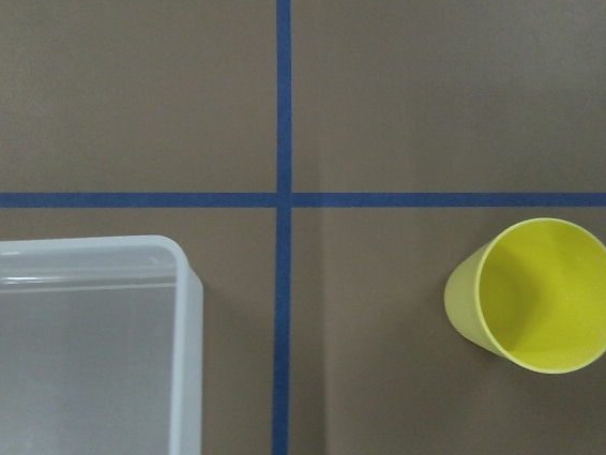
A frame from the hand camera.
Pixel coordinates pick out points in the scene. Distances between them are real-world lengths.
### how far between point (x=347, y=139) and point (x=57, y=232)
19.7 centimetres

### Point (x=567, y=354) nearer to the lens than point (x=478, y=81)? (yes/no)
Yes

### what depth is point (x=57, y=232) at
31.9 centimetres

